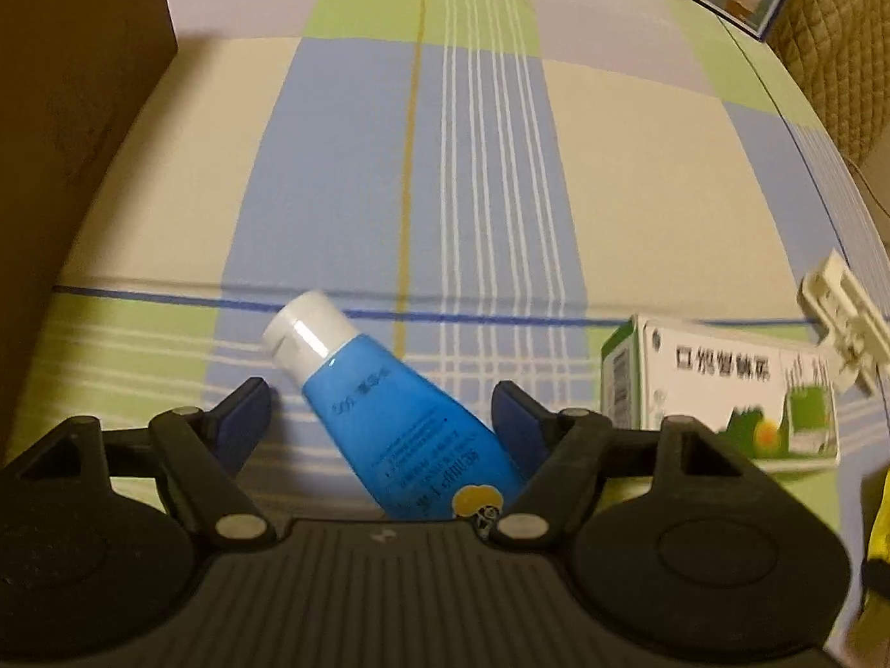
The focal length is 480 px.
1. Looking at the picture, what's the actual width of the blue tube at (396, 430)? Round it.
About 3 centimeters.
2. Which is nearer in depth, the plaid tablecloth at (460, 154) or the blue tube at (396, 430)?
The blue tube, I think.
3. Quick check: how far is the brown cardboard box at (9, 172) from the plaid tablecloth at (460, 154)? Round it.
Around 19 centimeters.
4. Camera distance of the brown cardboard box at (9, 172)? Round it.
It's roughly 13 centimeters from the lens.
